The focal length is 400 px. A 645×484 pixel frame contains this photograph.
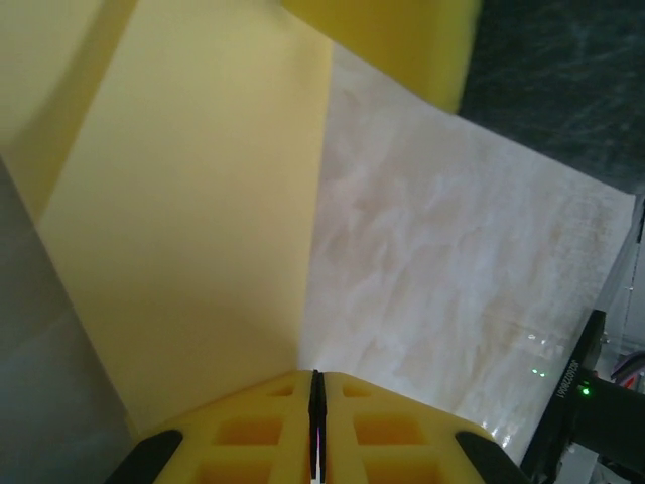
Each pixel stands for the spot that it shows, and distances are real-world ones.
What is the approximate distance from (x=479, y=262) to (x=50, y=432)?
0.150 metres

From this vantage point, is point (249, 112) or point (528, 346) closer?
point (249, 112)

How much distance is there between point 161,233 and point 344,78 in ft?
0.172

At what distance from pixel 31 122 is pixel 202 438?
51mm

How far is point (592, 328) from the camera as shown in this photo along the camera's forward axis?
0.382 m

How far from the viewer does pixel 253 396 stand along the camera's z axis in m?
0.076

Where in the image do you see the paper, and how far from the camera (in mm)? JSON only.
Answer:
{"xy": [182, 231], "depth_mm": 69}

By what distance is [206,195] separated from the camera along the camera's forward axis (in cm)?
7.0

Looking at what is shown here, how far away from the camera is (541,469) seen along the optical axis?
0.321 metres

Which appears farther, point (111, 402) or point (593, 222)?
point (593, 222)

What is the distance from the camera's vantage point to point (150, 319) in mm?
68

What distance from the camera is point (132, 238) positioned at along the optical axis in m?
0.063

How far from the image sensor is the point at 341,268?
10.1cm

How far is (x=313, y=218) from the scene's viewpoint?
0.297 feet

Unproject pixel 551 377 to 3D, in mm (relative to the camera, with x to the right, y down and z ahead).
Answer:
(192, 107, 319)

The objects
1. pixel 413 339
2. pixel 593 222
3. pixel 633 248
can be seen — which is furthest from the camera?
pixel 633 248

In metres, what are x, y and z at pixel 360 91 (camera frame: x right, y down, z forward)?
(0.010, -0.036, 0.093)

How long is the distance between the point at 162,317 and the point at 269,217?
0.028 meters
